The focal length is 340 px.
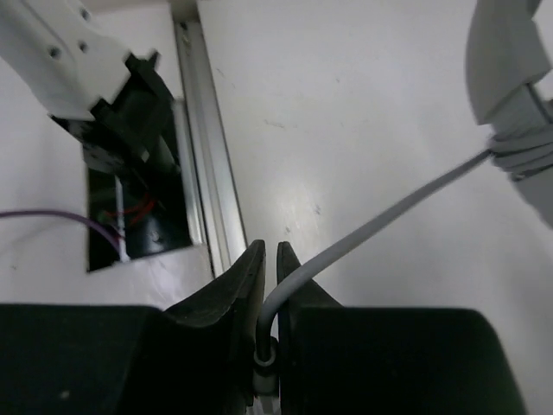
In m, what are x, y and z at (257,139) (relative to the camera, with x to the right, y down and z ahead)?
(-0.033, -0.079, 0.409)

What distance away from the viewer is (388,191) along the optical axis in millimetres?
381

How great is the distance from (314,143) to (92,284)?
28.5 cm

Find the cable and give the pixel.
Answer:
[389,221]

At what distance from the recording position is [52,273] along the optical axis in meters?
0.35

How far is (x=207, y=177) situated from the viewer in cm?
39.5

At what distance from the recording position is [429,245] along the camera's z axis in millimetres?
356

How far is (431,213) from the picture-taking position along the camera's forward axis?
1.215 ft

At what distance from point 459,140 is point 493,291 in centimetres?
17.8

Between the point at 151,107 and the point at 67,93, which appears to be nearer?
the point at 67,93

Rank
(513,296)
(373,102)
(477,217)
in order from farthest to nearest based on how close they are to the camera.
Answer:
1. (373,102)
2. (477,217)
3. (513,296)

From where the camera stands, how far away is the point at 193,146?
0.41 meters

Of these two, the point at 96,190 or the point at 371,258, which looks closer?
the point at 371,258

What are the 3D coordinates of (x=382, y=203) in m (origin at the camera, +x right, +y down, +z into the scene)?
(0.109, -0.002, 0.375)

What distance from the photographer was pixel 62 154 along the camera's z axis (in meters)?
0.40

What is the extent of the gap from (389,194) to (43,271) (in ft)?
1.24

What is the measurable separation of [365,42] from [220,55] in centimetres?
20.0

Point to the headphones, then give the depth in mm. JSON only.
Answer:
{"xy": [510, 52], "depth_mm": 132}

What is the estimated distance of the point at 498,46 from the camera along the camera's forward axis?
13.6 cm
